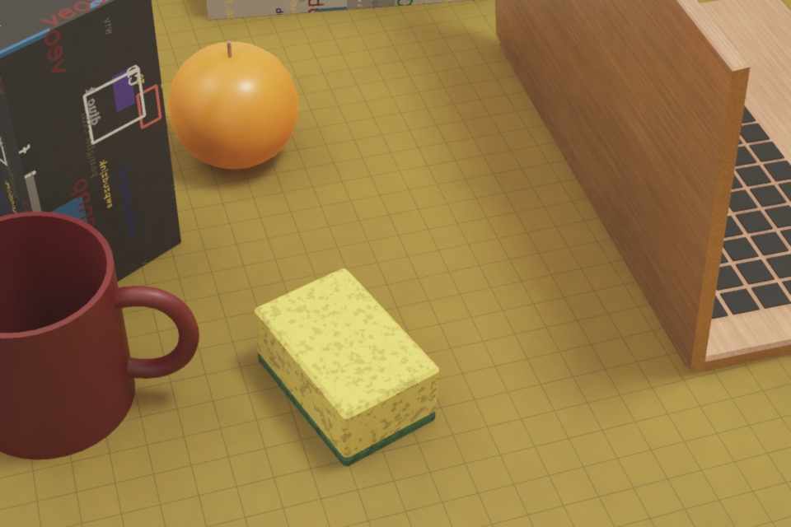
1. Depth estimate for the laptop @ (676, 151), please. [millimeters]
605 mm
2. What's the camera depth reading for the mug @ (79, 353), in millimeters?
578 mm
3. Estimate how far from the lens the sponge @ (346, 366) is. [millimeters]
612 mm
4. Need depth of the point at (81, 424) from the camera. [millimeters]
608 mm
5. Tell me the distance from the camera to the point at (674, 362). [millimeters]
673 mm
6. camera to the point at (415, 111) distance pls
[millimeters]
823 mm
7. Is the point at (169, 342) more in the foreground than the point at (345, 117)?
yes
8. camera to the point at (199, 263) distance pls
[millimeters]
717 mm
